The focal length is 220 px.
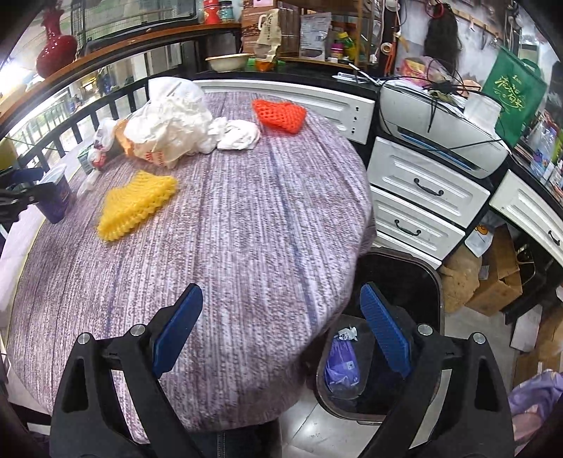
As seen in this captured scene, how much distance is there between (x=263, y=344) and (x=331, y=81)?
0.670 meters

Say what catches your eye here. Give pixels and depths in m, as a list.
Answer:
- purple wrapper [341, 363]: 0.463 m

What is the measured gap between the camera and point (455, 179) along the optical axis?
0.490 m

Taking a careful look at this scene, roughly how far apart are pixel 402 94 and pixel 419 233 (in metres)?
0.484

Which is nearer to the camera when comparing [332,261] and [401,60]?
[332,261]

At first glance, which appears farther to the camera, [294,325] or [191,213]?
[191,213]

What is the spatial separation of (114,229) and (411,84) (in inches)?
28.18

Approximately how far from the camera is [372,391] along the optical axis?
382mm

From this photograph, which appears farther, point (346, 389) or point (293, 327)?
point (346, 389)

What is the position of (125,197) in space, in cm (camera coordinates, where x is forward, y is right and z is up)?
(19.0, -17.3, 3.4)

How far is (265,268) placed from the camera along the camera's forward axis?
16.5 cm

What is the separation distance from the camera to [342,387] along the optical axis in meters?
0.418

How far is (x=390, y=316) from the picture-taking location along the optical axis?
0.079 meters

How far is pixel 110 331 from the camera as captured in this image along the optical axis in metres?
0.117

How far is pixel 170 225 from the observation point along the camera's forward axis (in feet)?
0.632

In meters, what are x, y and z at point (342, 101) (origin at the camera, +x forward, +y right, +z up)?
(0.541, 0.174, 0.370)

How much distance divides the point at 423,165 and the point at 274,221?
1.891 feet

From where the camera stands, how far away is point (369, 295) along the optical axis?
0.101 metres
